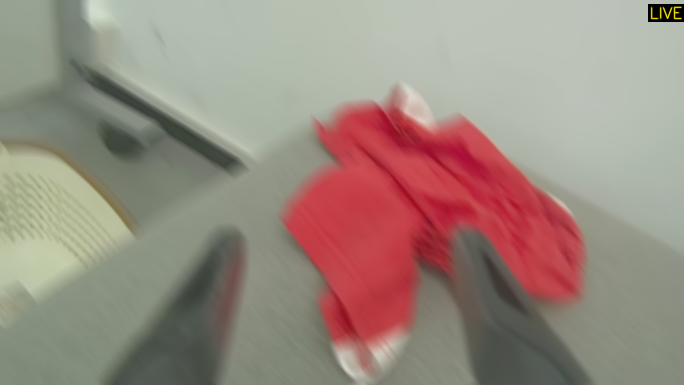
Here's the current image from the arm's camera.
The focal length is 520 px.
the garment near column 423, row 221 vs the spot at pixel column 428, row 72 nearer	garment near column 423, row 221
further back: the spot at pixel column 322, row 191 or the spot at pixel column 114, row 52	spot at pixel column 114, row 52
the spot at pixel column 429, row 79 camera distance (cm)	66.2
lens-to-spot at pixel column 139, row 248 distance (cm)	31.4
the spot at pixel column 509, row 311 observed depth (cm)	7.7
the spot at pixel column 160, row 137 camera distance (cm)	91.0
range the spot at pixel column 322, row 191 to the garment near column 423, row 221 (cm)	6.8
